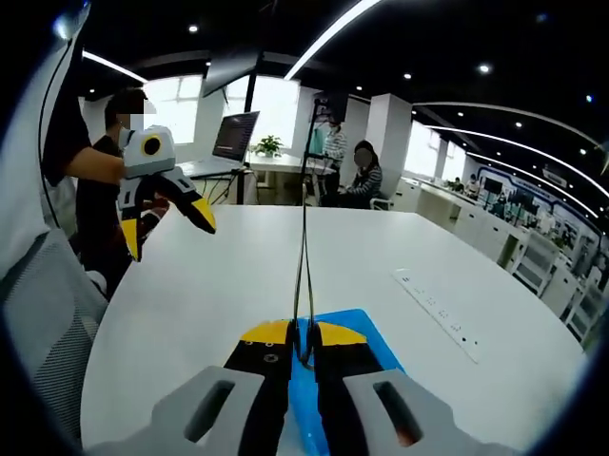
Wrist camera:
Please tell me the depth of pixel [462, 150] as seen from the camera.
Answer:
4909 mm
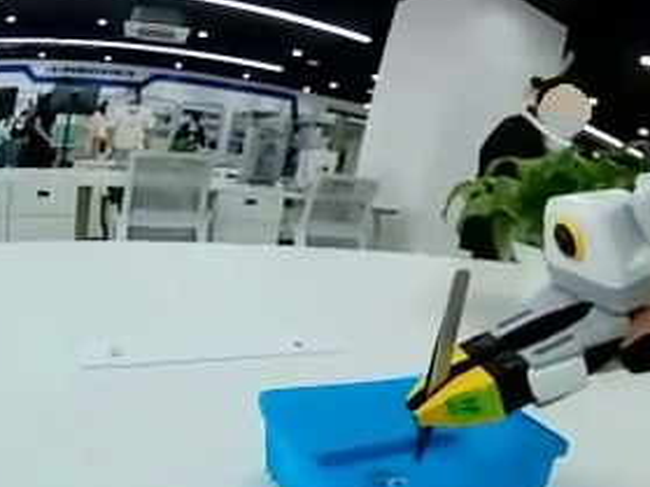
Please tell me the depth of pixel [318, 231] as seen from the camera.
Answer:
3038 mm
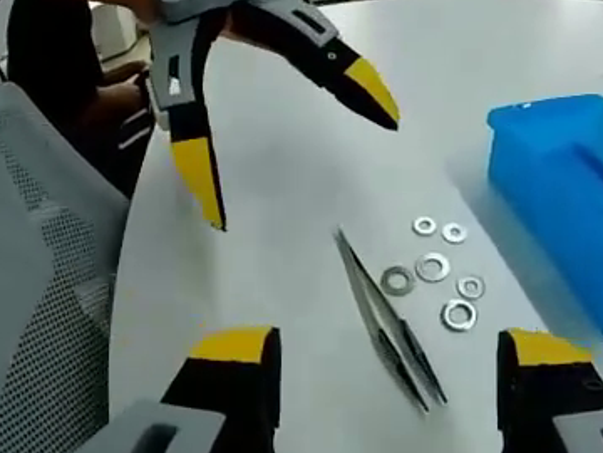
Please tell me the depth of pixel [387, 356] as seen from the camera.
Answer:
165 mm
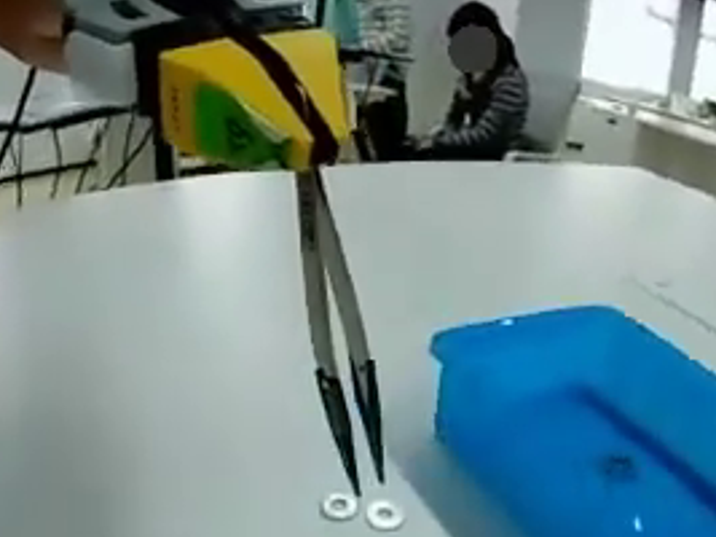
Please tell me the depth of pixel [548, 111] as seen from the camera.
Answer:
2326 mm
